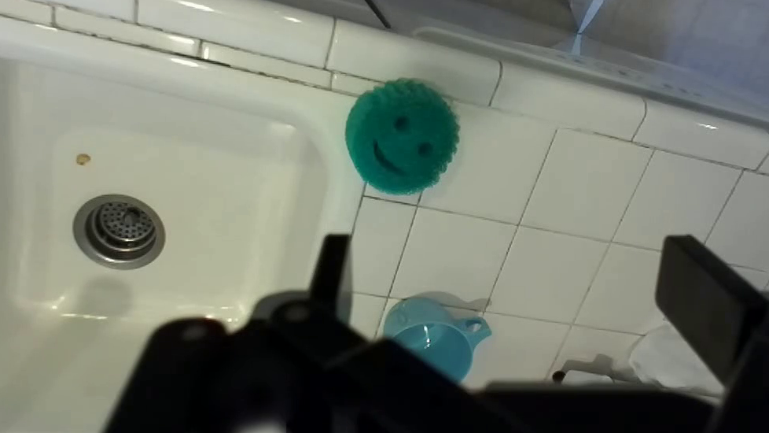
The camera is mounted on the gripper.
Checking: how far is the metal drain at (116, 223) from the handle at (476, 330)? Roughly is fine.
19 inches.
What's the z-distance of the light-blue cup at (441, 338) from the camera? Roughly is fine.
23 inches.
how wide is the metal drain at (116, 223), more than 1.9 inches? Answer yes or no.
Yes.
